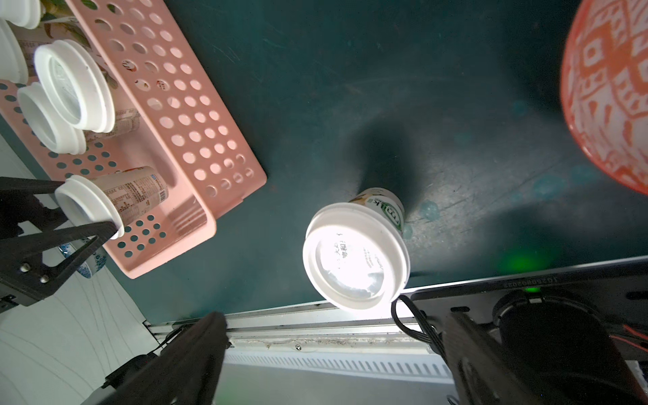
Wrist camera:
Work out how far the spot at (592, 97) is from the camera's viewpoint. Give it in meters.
0.09 m

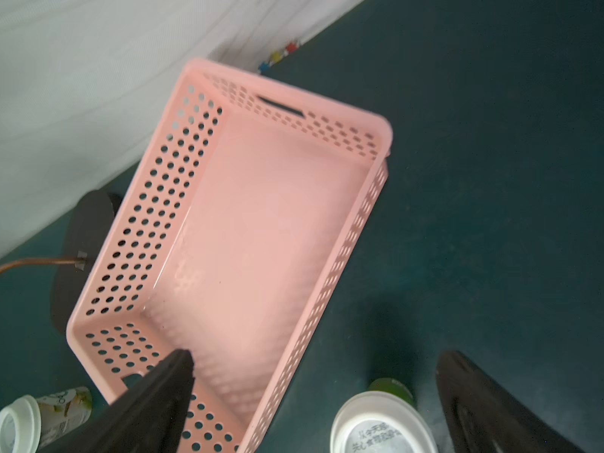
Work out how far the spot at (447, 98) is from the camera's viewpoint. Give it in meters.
0.26 m

